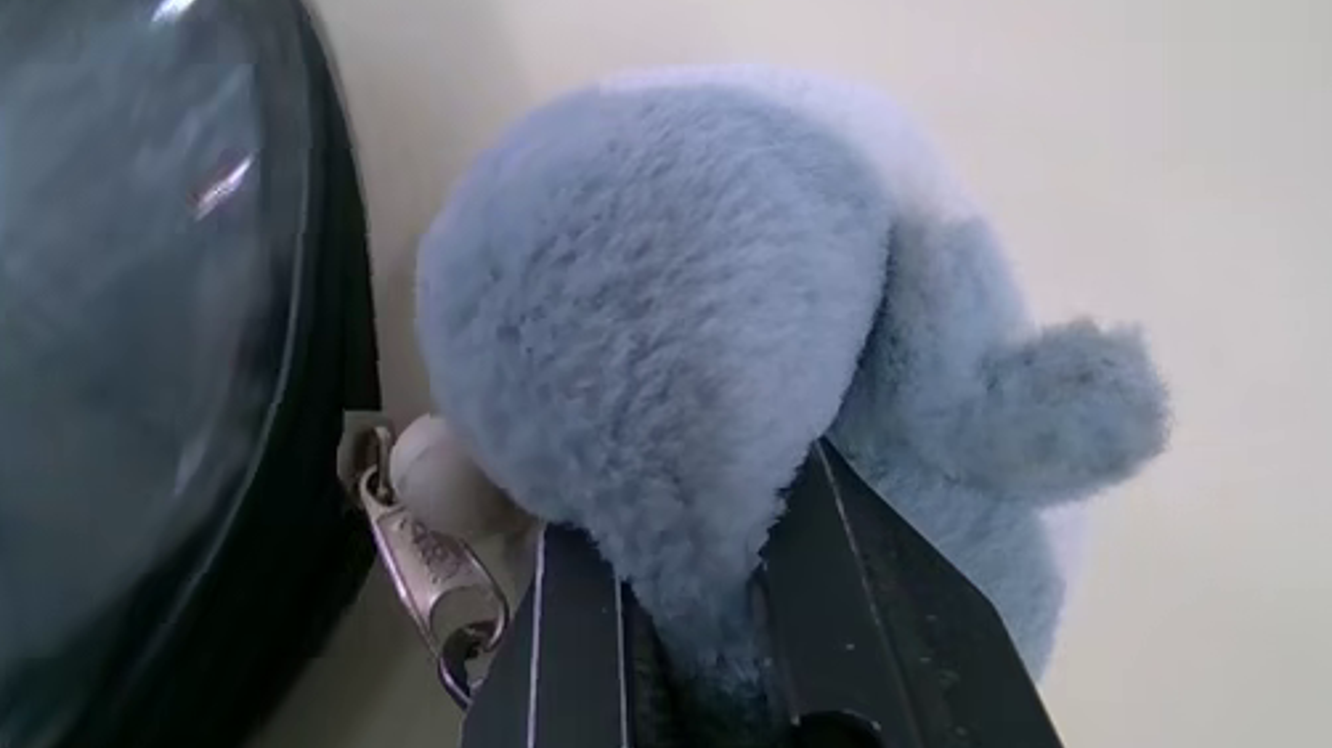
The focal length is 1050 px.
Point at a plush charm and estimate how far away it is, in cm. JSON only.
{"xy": [704, 314], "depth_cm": 7.4}
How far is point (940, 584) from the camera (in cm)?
6.8
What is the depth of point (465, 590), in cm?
9.1
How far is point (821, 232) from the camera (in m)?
0.080
